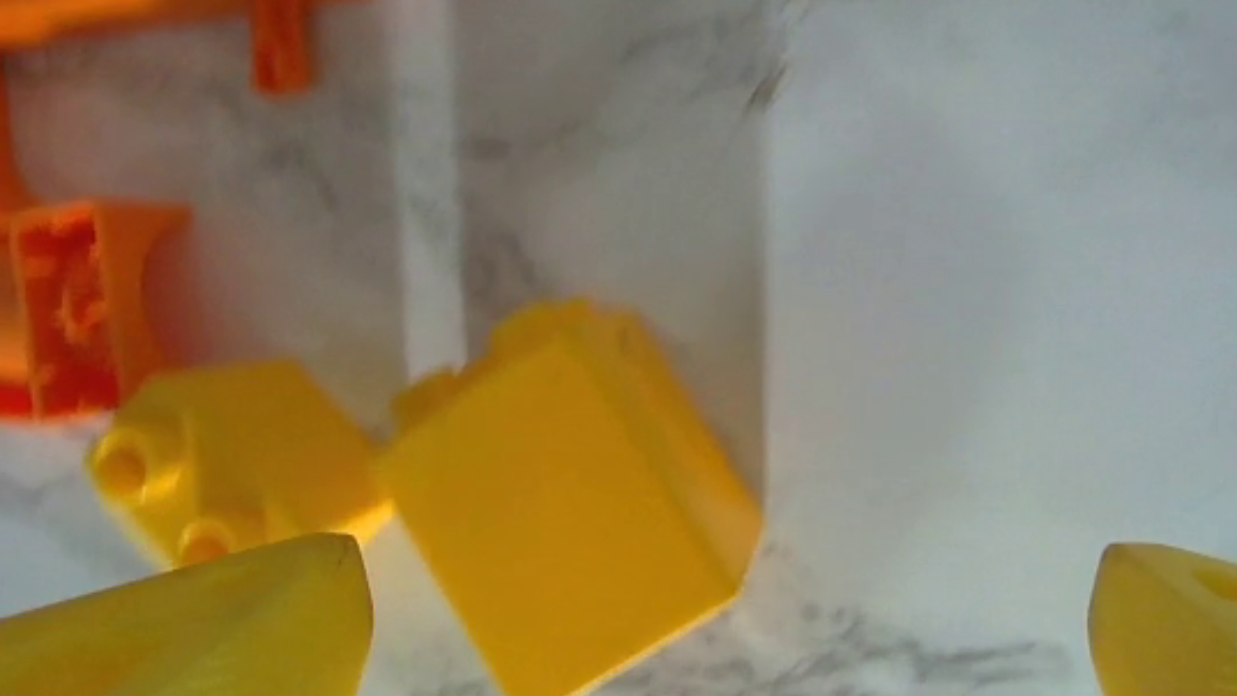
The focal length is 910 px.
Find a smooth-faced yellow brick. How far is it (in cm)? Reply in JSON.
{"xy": [577, 533], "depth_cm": 10.5}
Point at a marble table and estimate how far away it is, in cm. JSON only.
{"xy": [1095, 24], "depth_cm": 13.0}
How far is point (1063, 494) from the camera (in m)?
0.13
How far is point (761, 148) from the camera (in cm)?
13.6
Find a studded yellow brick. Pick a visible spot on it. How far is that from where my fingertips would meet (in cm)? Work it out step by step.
Where the fingertips would meet: pixel (731, 588), depth ~ 9.3 cm
Studded yellow brick: pixel (222, 464), depth ~ 11.7 cm
Ahead = object depth - fingertip depth = 11.7 - 9.3 = 2.4 cm
Right of the fingertips ~ -6.6 cm
Down from the fingertips ~ -0.6 cm
Total distance = sqrt(ahead**2 + right**2 + down**2) = sqrt(2.4**2 + (-6.6)**2 + (-0.6)**2) = 7.0 cm
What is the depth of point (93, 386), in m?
0.13
